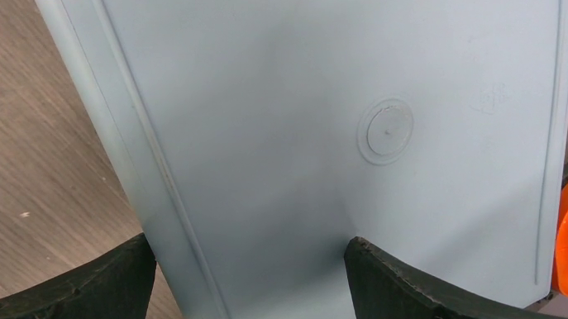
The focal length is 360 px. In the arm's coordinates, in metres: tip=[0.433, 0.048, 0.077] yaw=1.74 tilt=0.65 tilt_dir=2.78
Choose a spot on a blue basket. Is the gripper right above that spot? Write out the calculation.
Blue basket: pixel (308, 163)
Spot straight below the gripper: (249, 243)
Offset right in the picture ≈ 0.017 m
Offset up in the picture ≈ 0.036 m
Picture right, in the arm's axes = (cos(yaw), sin(yaw)) = (cos(1.74), sin(1.74)) = (-0.168, 0.986)
Picture up, in the arm's axes = (-sin(yaw), cos(yaw)) = (-0.986, -0.168)
Move = offset right · picture right + offset up · picture up = 0.017 · (-0.168, 0.986) + 0.036 · (-0.986, -0.168) = (-0.038, 0.011) m
Goal = tip + move = (0.433, 0.048) + (-0.038, 0.011) = (0.395, 0.059) m
Distance to move = √((-0.038)² + 0.011²) = 0.040 m
Lined up (within 0.02 m)? 0.040 ≥ 0.02, so no
